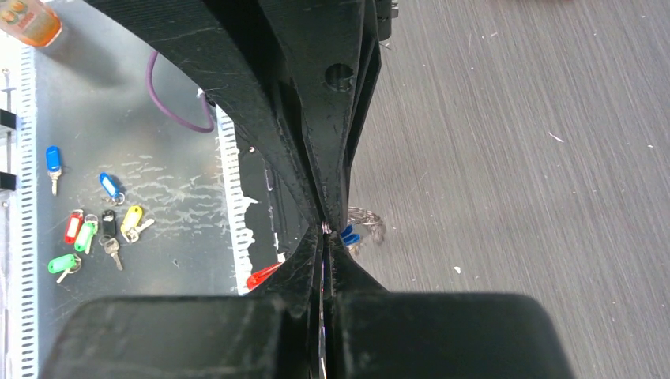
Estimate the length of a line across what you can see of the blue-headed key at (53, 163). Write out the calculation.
True span ≈ 8.0 cm
Opposite edges: (52, 146), (56, 191)
Span in the image = √((56 − 52)² + (191 − 146)²) = 45 px
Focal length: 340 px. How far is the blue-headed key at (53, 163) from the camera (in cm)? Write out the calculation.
Distance = focal length × true span / span in the image = 340 × 8.0 / 45 = 60.4 cm
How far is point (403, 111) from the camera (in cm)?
52.7
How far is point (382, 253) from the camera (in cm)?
49.4
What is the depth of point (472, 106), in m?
0.516
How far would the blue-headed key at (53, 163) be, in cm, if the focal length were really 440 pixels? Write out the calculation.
Distance = focal length × true span / span in the image = 440 × 8.0 / 45 = 78.2 cm
